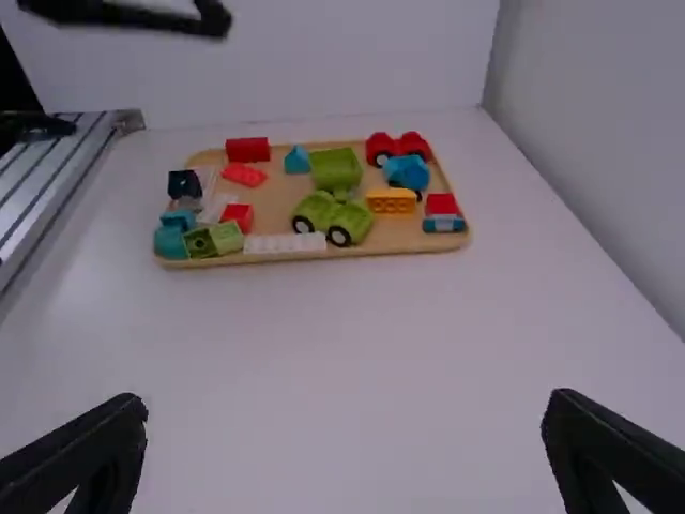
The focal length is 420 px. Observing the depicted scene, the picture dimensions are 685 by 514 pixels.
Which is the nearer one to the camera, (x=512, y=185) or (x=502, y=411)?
(x=502, y=411)

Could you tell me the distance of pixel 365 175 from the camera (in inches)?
24.15

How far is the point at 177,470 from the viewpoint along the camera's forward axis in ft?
1.036

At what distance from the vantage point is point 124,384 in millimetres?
371

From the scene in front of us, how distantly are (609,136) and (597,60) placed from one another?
97mm

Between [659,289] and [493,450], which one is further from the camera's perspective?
[659,289]

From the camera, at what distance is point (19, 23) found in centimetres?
62.5

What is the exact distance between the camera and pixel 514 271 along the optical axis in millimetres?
467

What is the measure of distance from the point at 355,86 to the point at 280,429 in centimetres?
61.2

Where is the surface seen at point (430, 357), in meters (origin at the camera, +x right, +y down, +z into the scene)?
(0.080, 0.087, 0.386)

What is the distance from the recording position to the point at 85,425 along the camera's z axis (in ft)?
0.247

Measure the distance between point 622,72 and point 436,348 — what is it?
38.7cm

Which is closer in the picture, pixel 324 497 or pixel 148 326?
pixel 324 497

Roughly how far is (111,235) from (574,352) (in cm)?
54.1

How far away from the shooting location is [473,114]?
772 millimetres

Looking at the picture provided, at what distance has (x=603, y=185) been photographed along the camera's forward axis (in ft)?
1.699

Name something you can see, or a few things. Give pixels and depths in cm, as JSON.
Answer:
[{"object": "yellow block", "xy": [393, 199], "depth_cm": 52.6}, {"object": "red car", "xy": [398, 148], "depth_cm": 62.8}, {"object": "red block", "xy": [441, 205], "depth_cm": 51.6}, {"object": "long white brick", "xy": [286, 242], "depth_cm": 49.0}, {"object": "green car", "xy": [334, 220], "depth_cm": 49.2}]

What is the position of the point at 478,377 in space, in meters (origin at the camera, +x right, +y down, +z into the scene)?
(0.119, 0.102, 0.369)
